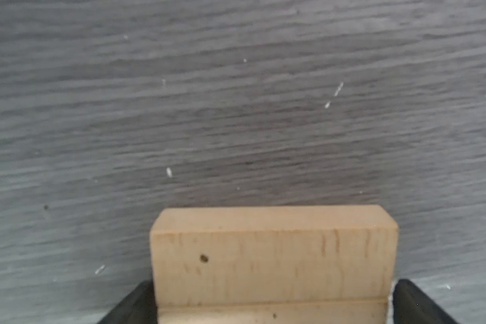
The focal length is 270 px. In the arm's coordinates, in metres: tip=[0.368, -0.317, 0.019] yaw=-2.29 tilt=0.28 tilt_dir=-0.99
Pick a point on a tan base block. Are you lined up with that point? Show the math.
Tan base block: pixel (269, 268)
Going straight down, the gripper lands at: (268, 299)
Offset right in the image ≈ 0.000 m
Offset up in the image ≈ 0.018 m
Image right, in the arm's axes = (cos(yaw), sin(yaw)) = (cos(-2.29), sin(-2.29)) = (-0.659, -0.752)
Image up, in the arm's axes = (-sin(yaw), cos(yaw)) = (0.752, -0.659)
Move = offset right × image right + offset up × image up = 0.000 × (-0.659, -0.752) + 0.018 × (0.752, -0.659) = (0.014, -0.012) m
Goal = tip + move = (0.368, -0.317) + (0.014, -0.012) = (0.382, -0.329) m
Distance to move = √(0.014² + (-0.012)²) = 0.018 m
Lined up (within 0.02 m)? 0.018 < 0.02, so yes
